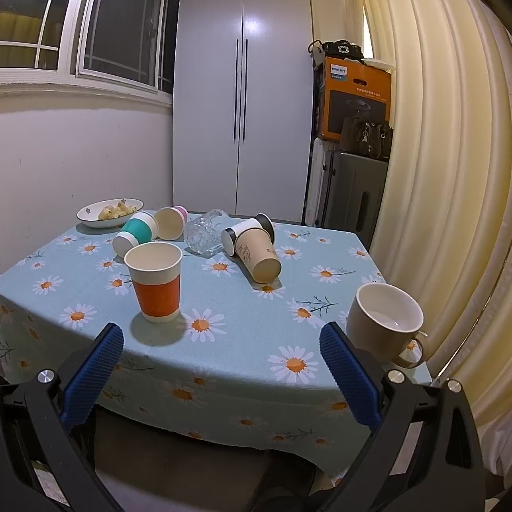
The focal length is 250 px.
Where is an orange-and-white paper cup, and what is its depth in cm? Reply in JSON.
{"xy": [153, 297], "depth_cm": 28.8}
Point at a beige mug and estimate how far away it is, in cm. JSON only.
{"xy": [401, 320], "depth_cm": 25.1}
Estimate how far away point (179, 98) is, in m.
1.50
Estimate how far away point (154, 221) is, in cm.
50.5
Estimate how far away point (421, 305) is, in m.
0.80
